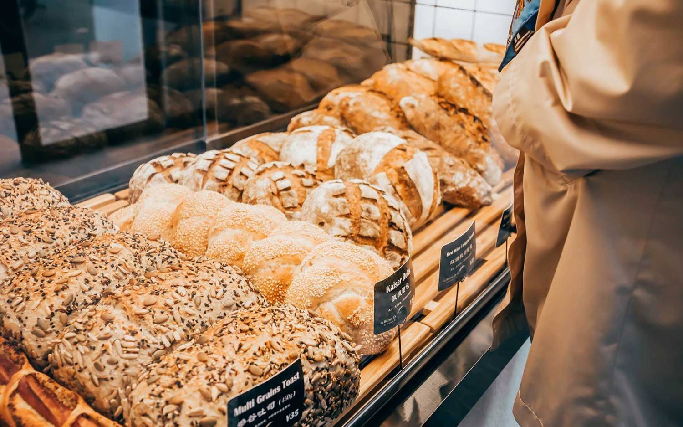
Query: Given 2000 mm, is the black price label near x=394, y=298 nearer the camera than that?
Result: yes
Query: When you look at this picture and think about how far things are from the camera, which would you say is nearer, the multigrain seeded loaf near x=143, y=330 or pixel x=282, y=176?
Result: the multigrain seeded loaf near x=143, y=330
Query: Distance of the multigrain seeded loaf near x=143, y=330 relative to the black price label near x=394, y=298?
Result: 258 mm
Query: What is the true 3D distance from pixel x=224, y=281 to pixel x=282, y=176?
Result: 320 mm
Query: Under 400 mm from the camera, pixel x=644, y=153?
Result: no
